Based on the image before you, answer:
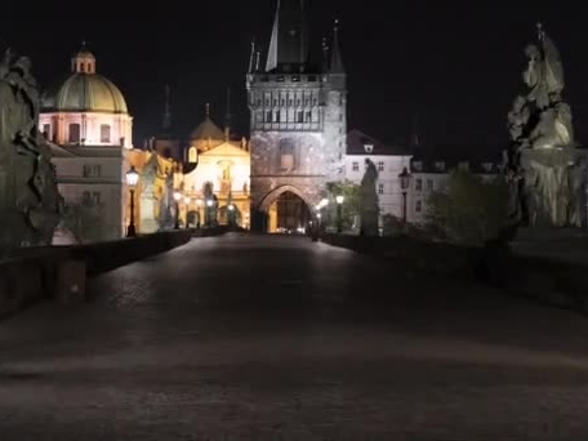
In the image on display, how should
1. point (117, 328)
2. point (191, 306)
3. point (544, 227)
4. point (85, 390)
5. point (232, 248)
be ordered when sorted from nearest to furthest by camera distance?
point (85, 390) → point (117, 328) → point (191, 306) → point (544, 227) → point (232, 248)

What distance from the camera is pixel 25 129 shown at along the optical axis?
2308 centimetres

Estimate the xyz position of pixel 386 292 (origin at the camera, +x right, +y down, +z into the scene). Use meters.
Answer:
(1.89, 1.47, 23.19)

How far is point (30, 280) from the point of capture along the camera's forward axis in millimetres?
18860

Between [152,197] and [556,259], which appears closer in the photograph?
[556,259]

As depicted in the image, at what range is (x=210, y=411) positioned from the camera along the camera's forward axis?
9.32 meters

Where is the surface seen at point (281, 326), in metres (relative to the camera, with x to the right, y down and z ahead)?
(-0.17, 1.49, 15.79)

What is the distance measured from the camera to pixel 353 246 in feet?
174

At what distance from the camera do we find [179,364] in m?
12.0

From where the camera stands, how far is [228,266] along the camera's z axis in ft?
114

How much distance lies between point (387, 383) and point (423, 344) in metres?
3.08

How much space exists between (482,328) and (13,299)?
23.5 ft

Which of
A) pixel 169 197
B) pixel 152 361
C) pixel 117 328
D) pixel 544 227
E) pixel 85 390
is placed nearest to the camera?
pixel 85 390

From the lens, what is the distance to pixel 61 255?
22.0m

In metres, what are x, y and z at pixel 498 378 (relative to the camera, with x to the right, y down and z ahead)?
(2.02, 1.56, 11.21)

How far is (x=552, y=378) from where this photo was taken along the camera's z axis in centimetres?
1121

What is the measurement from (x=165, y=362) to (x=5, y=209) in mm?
12337

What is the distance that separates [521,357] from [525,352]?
1.49 ft

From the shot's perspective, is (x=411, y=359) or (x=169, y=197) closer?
(x=411, y=359)

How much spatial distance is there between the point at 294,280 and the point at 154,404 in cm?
1755

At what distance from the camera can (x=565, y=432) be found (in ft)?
28.4

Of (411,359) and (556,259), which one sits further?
(556,259)

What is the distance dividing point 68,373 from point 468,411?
4.17 m
